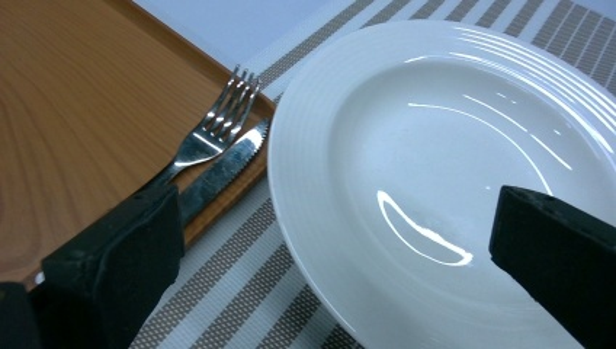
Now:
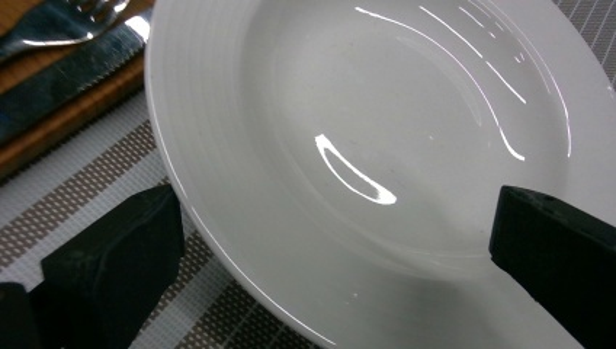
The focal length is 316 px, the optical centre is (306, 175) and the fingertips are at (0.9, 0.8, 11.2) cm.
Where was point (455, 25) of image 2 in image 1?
[497, 106]
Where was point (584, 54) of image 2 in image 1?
out of view
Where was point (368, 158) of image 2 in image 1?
[431, 225]
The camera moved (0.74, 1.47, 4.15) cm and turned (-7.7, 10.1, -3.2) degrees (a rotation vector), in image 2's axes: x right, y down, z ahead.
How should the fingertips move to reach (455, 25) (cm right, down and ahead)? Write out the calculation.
Match in image 1: (497, 106)
Lens distortion: small
Without the rotation = (497, 106) rotated by (7.7, -10.1, 3.2) degrees = (437, 77)
Disparity in y = 77 - 25 = 52 px
Pixels from centre = 77 - 175 = -98 px
Depth = (focal length · move down - pixels from centre · move ahead) / disparity = (316 · 1.47 - (-98) · 4.15) / 52 = (464.52 - (-406.7)) / 52 = 871.22 / 52 = 16.8 cm
Right of the camera = (x - centre x) · depth / focal length = (455 - 306) · 16.8 / 316 = 7.9 cm
Down from the camera = (y - centre y) · depth / focal length = (25 - 175) · 16.8 / 316 = -8.0 cm
From the fingertips = (right, down, depth) - fingertips = (7.9, -8.0, 16.8) - (0.9, 0.8, 11.2) = (7.0, -8.8, 5.6) cm
Would closing now pinch that exact spot? no
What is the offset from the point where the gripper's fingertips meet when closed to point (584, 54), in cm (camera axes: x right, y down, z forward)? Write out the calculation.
Match in image 1: out of view, so can't triangulate
Depth ≈ 16.4 cm
Right of the camera ≈ 14.6 cm
Down from the camera ≈ -6.3 cm
From the fingertips = (right, down, depth) - fingertips = (14.6, -6.3, 16.4) - (0.9, 0.8, 11.2) = (13.7, -7.1, 5.2) cm
Would closing now pinch that exact spot? no
